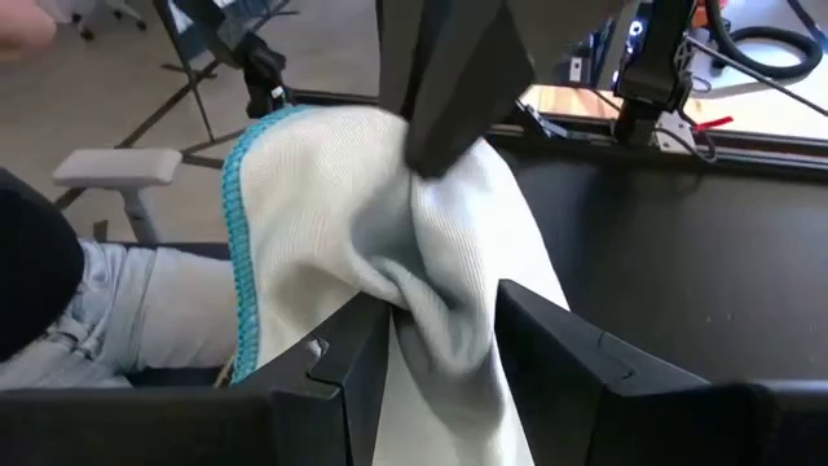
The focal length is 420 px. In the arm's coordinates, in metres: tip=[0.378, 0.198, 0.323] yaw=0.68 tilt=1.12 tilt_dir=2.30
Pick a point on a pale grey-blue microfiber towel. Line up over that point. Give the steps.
Pale grey-blue microfiber towel: at (375, 194)
Going straight down, the gripper lands at: (454, 302)
Gap right in the image ≈ -0.017 m
Gap up in the image ≈ 0.011 m
Image right, in the arm's axes = (cos(yaw), sin(yaw)) = (cos(0.68), sin(0.68)) = (0.778, 0.629)
Image up, in the arm's axes = (-sin(yaw), cos(yaw)) = (-0.629, 0.778)
Move = gap right × image right + gap up × image up = -0.017 × (0.778, 0.629) + 0.011 × (-0.629, 0.778) = (-0.020, -0.002) m
New position = tip + move = (0.378, 0.198) + (-0.020, -0.002) = (0.358, 0.196) m
Distance to move = √((-0.020)² + (-0.002)²) = 0.02010 m
Lined up before the move (within 0.02 m)? 0.02010 ≥ 0.02, so no
